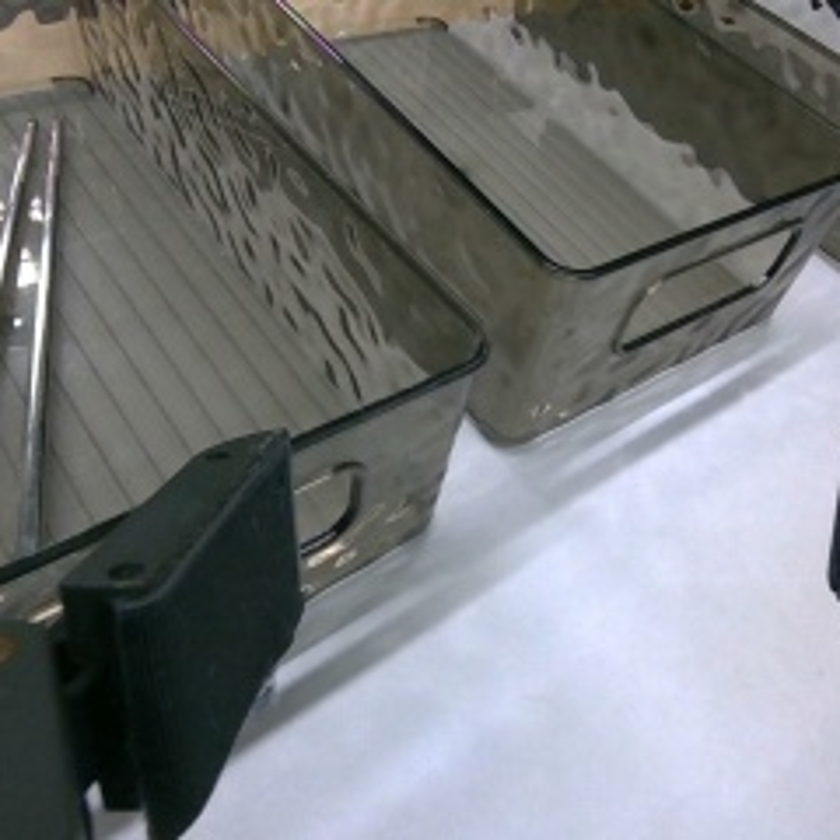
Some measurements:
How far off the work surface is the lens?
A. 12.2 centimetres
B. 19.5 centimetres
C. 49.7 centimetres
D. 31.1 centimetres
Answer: B
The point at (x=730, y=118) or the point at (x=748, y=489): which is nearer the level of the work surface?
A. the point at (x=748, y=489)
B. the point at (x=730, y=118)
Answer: A
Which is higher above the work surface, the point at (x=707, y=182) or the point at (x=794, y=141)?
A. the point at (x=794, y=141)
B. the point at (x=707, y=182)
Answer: A
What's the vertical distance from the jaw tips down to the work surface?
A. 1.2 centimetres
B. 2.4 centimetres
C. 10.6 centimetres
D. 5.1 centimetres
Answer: C
